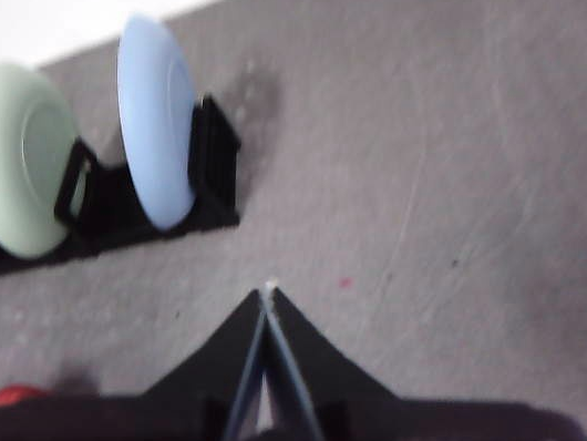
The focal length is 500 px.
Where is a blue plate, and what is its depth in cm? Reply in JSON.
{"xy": [156, 94], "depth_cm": 38.2}
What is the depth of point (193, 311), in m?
0.46
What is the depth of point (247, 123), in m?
0.57
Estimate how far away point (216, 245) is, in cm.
49.5
